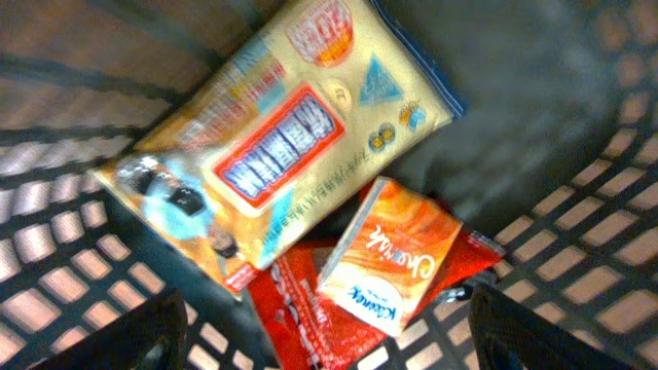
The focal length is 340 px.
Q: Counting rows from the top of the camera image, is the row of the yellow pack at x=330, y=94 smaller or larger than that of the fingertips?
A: smaller
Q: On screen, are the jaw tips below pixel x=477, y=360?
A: no
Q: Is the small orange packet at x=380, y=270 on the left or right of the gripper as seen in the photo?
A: right
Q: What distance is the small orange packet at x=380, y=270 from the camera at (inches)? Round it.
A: 7
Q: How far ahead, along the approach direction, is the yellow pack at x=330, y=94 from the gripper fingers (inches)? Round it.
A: 6
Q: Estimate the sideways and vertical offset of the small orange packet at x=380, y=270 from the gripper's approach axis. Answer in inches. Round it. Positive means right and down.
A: [1, 2]
